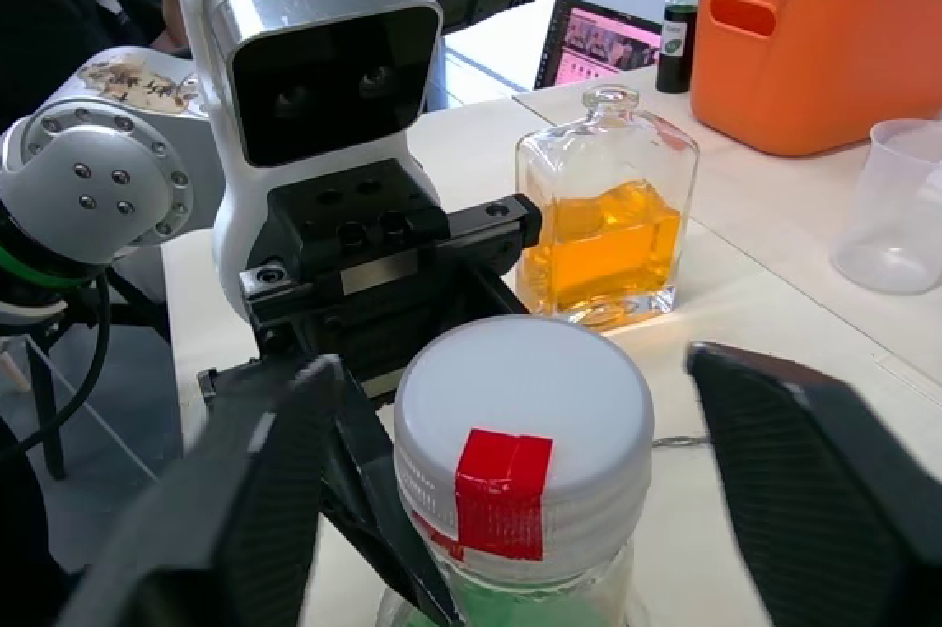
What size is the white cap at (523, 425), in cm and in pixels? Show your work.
True size ≈ 3.6 cm
Edge pixels: (519, 581), (527, 317)
Apparent size = sqrt((527 - 519)^2 + (581 - 317)^2) = 264 px
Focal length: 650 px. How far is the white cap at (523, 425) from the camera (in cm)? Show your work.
Depth = focal length * true size / apparent size = 650 * 3.6 / 264 = 8.9 cm
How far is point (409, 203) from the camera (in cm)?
15.1
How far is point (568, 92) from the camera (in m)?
0.739
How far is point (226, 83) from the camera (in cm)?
11.8
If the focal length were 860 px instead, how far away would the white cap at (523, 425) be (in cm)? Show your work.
Depth = focal length * true size / apparent size = 860 * 3.6 / 264 = 11.7 cm
